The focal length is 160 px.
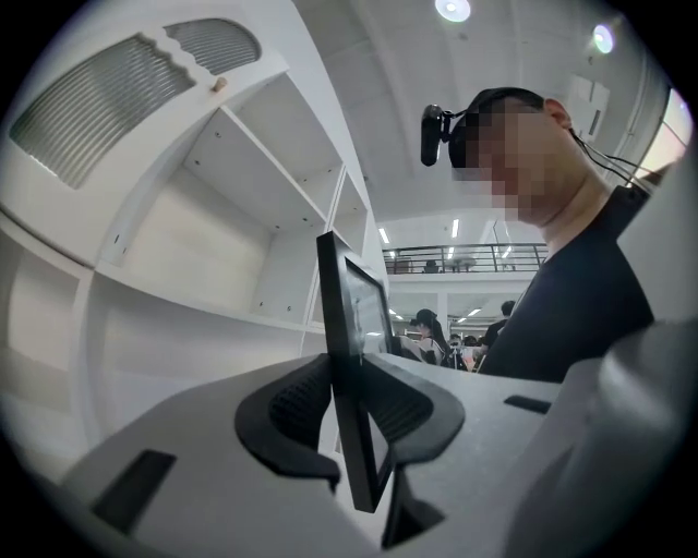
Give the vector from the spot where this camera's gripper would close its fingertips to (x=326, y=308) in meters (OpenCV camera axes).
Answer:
(-0.022, -0.030, 0.002)

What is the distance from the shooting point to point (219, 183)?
0.350 meters

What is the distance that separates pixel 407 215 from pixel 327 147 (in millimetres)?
4558

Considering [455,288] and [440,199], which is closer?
[455,288]

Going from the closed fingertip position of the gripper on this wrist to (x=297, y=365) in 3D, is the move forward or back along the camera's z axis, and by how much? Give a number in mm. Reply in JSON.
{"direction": "back", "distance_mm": 23}

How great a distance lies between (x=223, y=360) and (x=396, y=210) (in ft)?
16.374

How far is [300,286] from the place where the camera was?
434 mm

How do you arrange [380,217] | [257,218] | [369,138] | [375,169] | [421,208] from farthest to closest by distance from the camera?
1. [380,217]
2. [421,208]
3. [375,169]
4. [369,138]
5. [257,218]

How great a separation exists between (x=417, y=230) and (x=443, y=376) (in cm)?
550.0

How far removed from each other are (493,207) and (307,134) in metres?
5.059

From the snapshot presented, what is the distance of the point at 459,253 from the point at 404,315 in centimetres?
263.4

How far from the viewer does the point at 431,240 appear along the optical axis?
15.458 ft

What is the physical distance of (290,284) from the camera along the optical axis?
17.85 inches

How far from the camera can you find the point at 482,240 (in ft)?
13.546

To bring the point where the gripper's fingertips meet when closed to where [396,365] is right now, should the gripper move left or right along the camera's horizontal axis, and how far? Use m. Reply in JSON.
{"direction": "right", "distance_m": 0.020}

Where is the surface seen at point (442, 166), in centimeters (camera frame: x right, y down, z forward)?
(230.8, -266.4, 321.4)

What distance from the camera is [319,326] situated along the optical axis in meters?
0.441

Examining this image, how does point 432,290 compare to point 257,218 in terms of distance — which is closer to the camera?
point 257,218

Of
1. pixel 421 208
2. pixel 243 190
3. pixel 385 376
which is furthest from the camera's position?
pixel 421 208

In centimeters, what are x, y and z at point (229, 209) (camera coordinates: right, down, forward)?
(-36.3, -20.5, 42.5)

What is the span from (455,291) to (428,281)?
687mm

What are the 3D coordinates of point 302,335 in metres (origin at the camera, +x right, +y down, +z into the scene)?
(-0.207, 0.278, 0.728)

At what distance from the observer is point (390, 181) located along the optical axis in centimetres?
399.1

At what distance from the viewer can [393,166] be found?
3.589 metres

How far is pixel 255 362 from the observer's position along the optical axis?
0.502 metres

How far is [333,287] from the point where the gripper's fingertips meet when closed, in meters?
0.049

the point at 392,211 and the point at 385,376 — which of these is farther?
the point at 392,211
